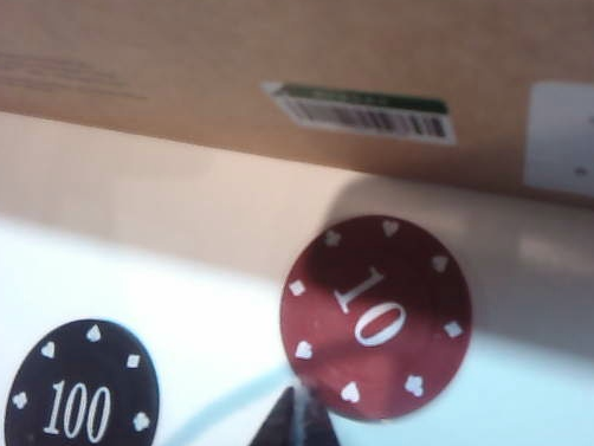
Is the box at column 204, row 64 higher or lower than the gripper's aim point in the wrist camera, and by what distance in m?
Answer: Up: 0.056 m.
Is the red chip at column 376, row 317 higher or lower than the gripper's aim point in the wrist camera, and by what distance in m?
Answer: Up: 0.004 m.
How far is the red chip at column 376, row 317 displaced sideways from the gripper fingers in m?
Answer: Right: 0.013 m.
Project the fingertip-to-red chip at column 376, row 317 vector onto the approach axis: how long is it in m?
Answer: About 0.014 m.
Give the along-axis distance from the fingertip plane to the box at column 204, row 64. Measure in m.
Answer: About 0.011 m.
